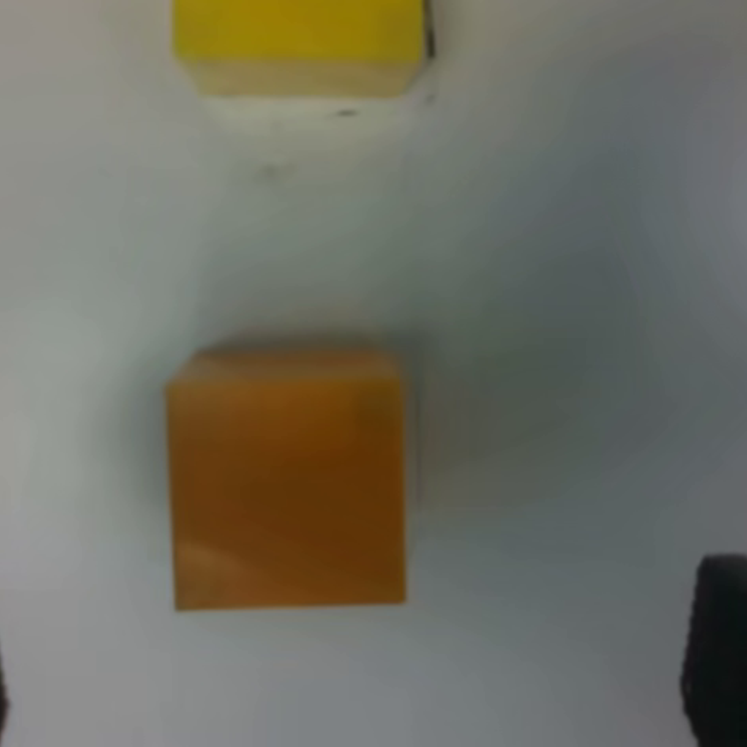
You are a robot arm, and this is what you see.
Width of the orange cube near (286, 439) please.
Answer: 1.6 inches
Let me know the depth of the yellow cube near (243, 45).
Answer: 6.4 inches
